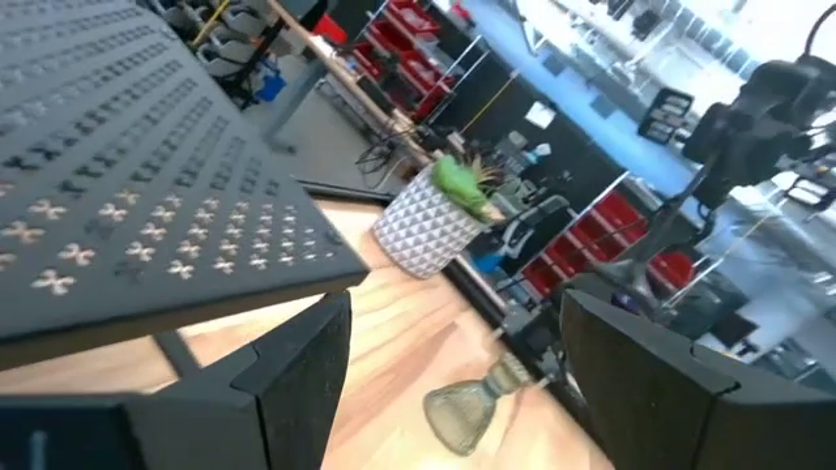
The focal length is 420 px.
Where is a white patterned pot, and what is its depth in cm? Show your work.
Location: (425, 229)
Endpoints: (390, 257), (451, 202)
Size in pixels = √((451 - 390)² + (257 - 202)²) = 82 px
Physical size ≈ 12.2 cm
Distance from the camera = focal length · physical size / size in pixels = 420 · 12.2 / 82 = 62.5 cm
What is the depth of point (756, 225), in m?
3.88
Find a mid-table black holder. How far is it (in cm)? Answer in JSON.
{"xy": [166, 234], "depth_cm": 13.0}
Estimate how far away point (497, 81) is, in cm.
474.0
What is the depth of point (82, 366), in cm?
21.7
